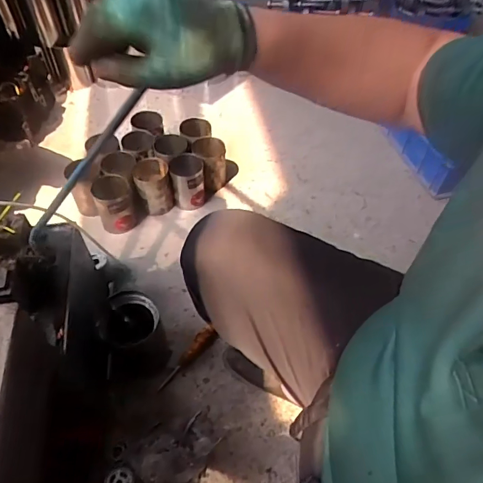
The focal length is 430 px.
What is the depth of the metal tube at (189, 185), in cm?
118.1
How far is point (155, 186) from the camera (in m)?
1.131
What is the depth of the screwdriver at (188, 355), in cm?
93.1
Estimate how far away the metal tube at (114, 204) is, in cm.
112.7
